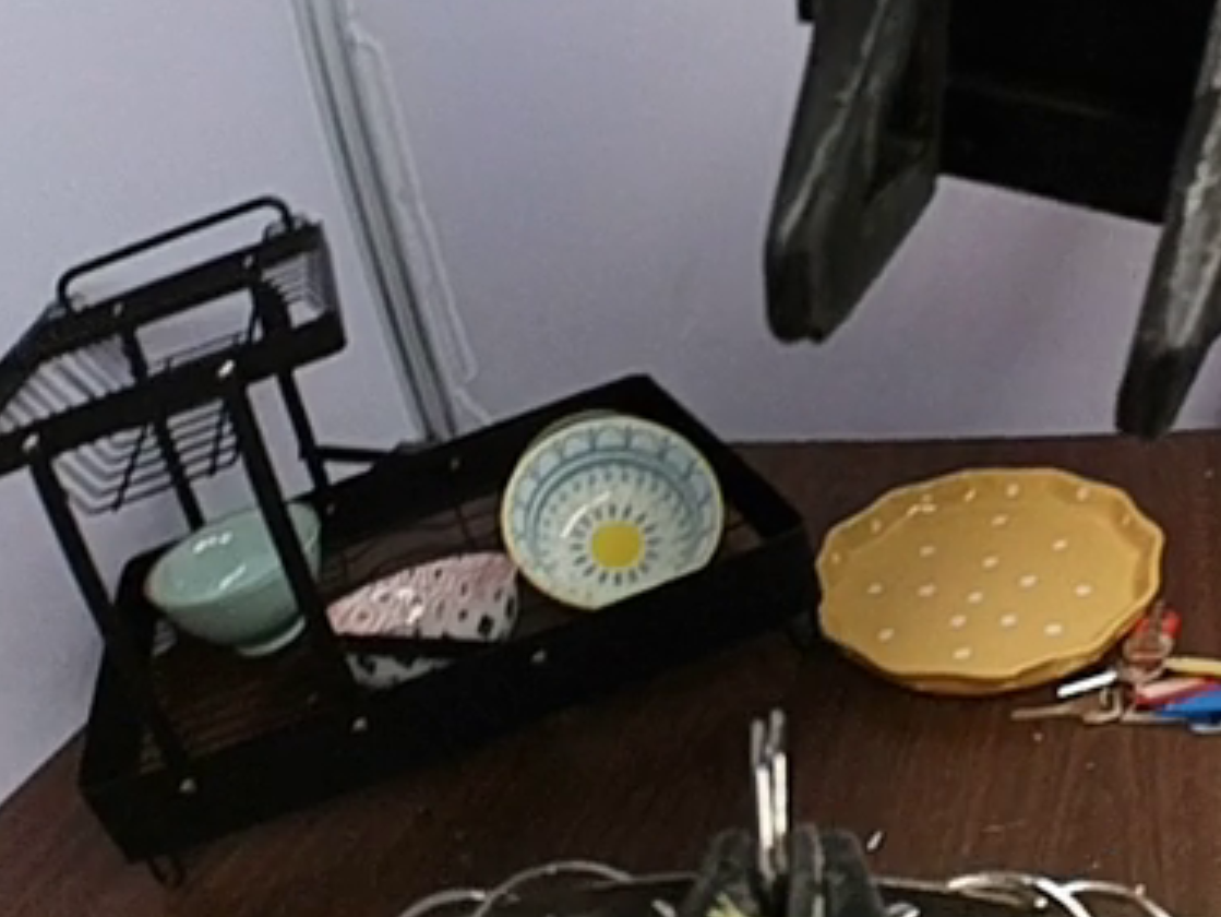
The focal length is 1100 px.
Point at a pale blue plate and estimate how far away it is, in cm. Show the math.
Location: (607, 499)
Edges: (505, 545), (710, 465)
Span in pixels = √((710 - 505)² + (545 - 465)²) = 220 px
True span ≈ 12.5 cm
Depth = focal length · true span / span in pixels = 1100 · 12.5 / 220 = 62.5 cm
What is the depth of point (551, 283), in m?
0.904
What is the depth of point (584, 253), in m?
0.882
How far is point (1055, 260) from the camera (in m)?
0.727
